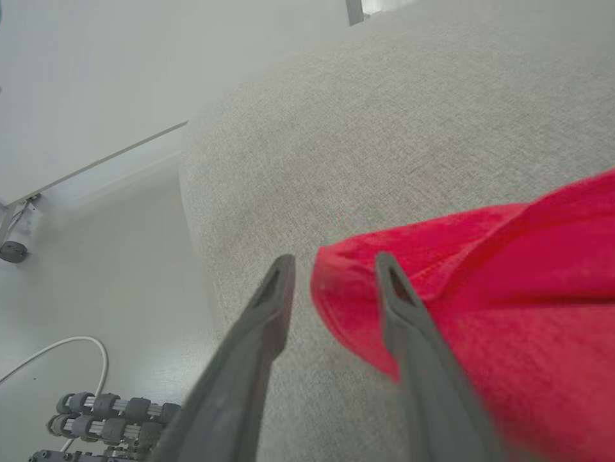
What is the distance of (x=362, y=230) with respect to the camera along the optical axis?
145 mm

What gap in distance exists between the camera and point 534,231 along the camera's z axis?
113 mm

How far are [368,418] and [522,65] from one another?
0.221 meters

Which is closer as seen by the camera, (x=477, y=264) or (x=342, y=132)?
(x=477, y=264)

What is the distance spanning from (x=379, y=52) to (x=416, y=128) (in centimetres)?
10.7

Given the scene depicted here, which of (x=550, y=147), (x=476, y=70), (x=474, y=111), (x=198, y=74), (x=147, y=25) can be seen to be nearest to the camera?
(x=550, y=147)

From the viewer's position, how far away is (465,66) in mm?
197

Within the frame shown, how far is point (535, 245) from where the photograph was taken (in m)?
0.110

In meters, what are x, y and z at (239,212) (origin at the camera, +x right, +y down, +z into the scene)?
(-0.038, -0.010, 0.183)

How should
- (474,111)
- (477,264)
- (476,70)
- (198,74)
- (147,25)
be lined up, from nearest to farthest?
(477,264)
(474,111)
(476,70)
(147,25)
(198,74)

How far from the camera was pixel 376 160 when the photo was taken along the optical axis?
0.169 meters

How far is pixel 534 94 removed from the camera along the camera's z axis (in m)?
0.162

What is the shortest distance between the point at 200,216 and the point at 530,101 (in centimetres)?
20.2

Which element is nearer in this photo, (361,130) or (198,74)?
(361,130)

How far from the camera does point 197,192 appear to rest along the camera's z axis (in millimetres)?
212

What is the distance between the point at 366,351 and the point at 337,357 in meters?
0.012

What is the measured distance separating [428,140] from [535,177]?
5.6 centimetres

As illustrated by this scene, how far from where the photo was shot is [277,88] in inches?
10.02

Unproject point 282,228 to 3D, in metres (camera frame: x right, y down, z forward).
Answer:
(-0.012, -0.002, 0.165)

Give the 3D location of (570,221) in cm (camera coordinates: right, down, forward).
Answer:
(10.2, -0.4, 11.0)

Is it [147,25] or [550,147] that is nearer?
[550,147]

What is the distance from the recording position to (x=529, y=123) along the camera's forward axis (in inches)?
5.89

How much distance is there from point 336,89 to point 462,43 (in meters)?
0.103
